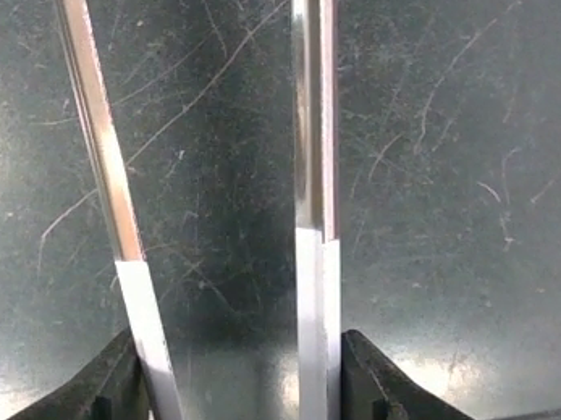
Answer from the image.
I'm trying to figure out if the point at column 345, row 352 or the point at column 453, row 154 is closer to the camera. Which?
point at column 345, row 352

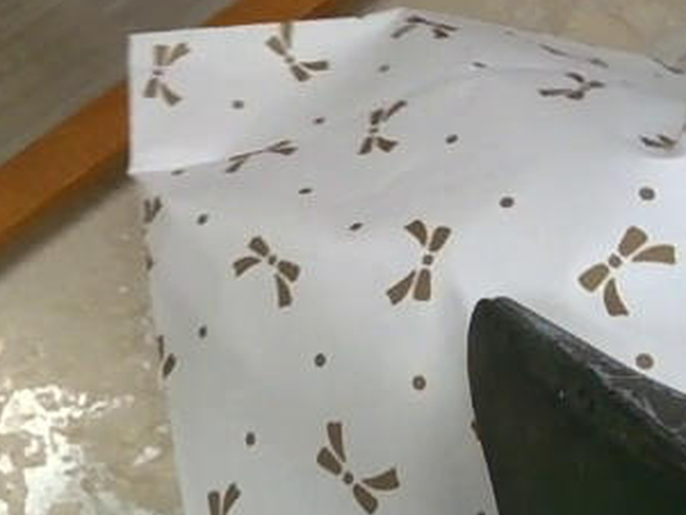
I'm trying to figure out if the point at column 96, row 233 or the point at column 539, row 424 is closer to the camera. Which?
point at column 539, row 424

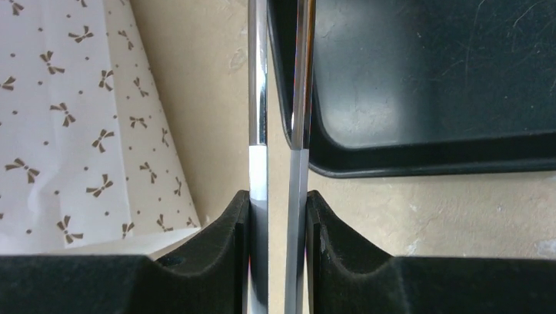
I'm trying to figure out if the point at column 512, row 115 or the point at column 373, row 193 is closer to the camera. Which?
point at column 512, row 115

